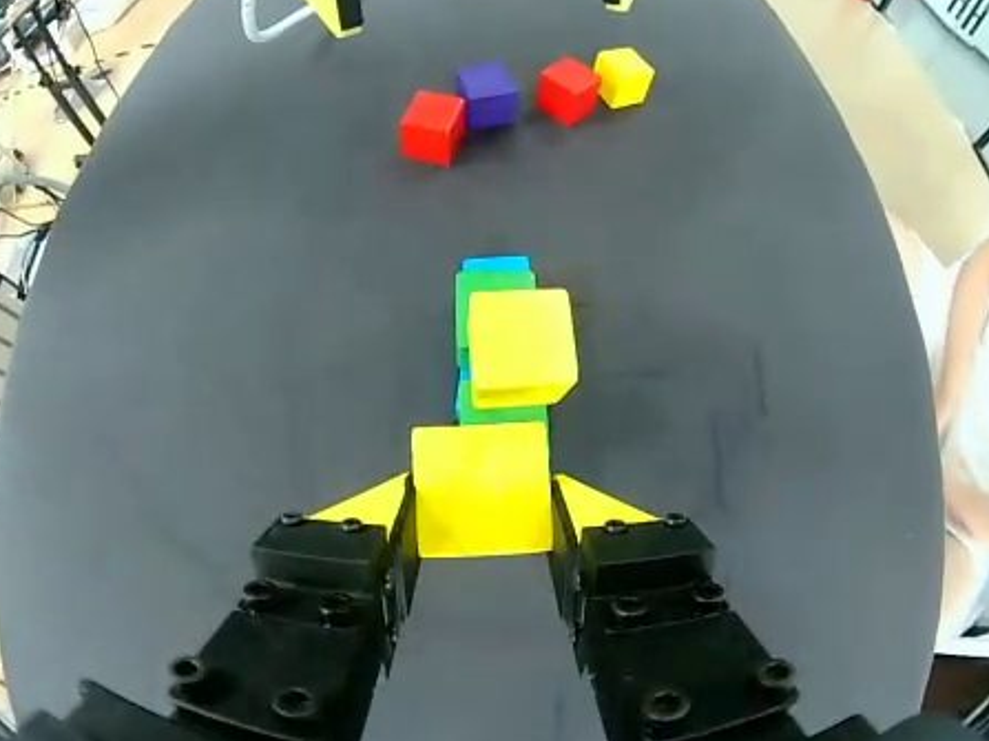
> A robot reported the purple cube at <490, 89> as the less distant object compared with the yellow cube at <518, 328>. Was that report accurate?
no
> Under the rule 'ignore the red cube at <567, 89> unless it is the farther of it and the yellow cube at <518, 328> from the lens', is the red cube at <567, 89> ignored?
no
